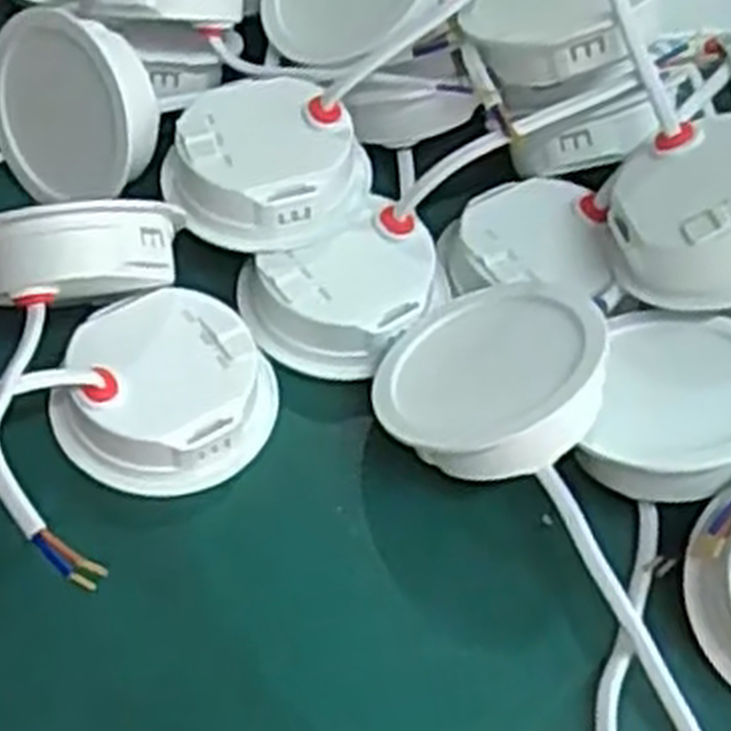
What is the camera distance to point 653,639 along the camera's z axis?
35.1 centimetres

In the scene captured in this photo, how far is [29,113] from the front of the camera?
416 millimetres

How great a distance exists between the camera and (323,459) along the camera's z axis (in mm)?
373

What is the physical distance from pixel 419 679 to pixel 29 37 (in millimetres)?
250

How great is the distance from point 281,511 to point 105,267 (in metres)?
0.092

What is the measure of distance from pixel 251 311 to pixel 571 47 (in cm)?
13.5

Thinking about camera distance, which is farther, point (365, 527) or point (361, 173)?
point (361, 173)

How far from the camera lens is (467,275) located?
39.6 cm

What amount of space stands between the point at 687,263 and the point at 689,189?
0.026 m

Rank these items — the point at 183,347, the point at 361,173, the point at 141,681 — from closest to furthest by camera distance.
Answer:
the point at 141,681 < the point at 183,347 < the point at 361,173

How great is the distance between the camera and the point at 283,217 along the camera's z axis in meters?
0.385

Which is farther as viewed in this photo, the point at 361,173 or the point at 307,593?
the point at 361,173

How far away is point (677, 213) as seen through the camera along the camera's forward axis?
36.8cm

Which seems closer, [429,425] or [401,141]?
[429,425]

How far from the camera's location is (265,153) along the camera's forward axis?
0.392m

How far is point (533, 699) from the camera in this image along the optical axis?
330 mm

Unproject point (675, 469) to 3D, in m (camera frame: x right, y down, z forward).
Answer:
(0.089, 0.030, 0.347)

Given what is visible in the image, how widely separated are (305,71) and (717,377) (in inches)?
6.80

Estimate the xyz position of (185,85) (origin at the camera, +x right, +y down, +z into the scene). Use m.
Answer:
(-0.066, -0.102, 0.420)

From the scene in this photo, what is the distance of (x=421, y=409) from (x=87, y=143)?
166mm

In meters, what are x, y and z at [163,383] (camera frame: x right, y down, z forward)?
(-0.063, 0.006, 0.358)

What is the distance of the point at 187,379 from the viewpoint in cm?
35.9

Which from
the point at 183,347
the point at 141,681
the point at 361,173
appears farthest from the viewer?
the point at 361,173
